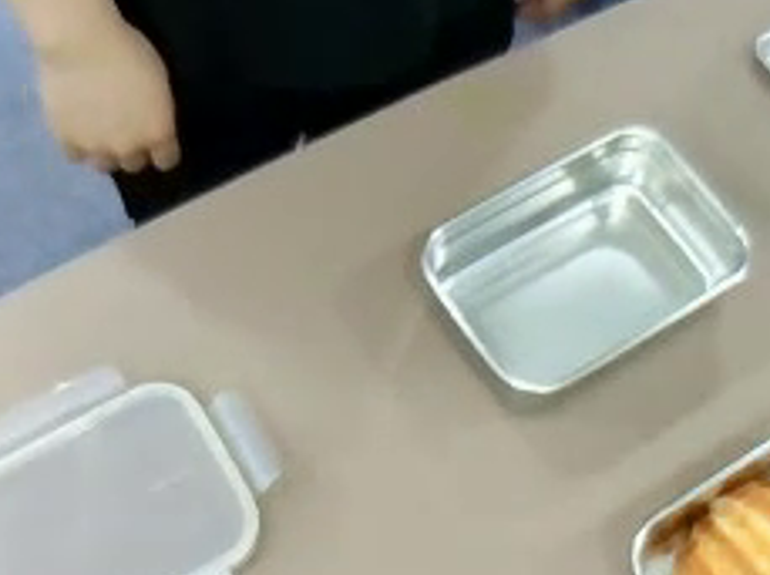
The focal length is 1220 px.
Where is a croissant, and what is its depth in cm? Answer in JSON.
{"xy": [761, 546], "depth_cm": 66.3}
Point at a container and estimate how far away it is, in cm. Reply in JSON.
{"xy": [603, 250], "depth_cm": 79.4}
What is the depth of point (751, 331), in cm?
77.2
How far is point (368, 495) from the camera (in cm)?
71.4
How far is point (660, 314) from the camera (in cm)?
77.2
